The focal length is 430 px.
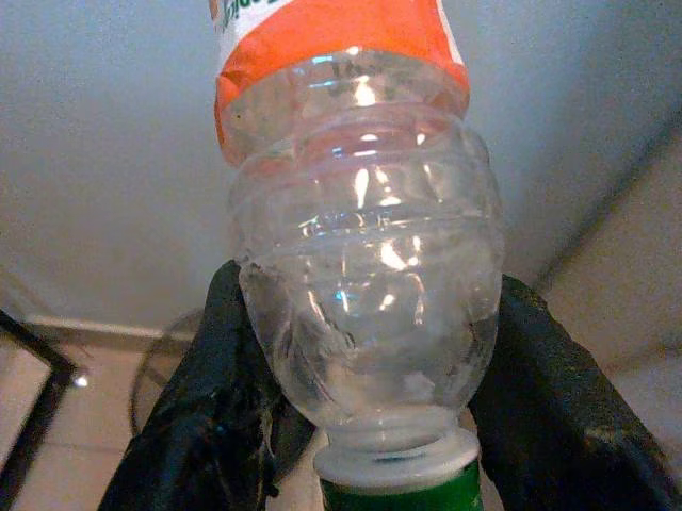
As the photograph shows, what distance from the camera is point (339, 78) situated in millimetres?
71

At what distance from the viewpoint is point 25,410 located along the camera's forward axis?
2.489 ft

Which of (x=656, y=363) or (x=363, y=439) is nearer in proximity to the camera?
(x=363, y=439)

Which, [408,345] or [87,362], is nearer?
[408,345]

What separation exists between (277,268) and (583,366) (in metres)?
0.049

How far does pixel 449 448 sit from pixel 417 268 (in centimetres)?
2.8

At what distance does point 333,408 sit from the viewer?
0.068 m

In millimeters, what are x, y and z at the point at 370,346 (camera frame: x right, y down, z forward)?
(4, 15, 66)

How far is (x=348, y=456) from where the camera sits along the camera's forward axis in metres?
0.067

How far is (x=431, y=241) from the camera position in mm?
68

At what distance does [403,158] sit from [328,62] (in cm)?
2.0

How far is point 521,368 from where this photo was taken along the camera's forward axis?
0.068 meters

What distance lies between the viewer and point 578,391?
6.1cm

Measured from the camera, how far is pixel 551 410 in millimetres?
61

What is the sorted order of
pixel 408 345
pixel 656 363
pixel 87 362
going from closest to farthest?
pixel 408 345, pixel 656 363, pixel 87 362

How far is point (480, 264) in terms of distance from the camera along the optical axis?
71 millimetres

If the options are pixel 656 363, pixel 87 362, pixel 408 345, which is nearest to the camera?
pixel 408 345

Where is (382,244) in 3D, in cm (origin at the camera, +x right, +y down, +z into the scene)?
(0.6, -0.1, 6.7)

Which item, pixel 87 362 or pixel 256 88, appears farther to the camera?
pixel 87 362

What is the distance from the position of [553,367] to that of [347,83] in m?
0.055

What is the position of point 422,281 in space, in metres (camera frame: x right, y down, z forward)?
(0.013, 0.005, 0.067)

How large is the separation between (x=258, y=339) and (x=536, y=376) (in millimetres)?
44
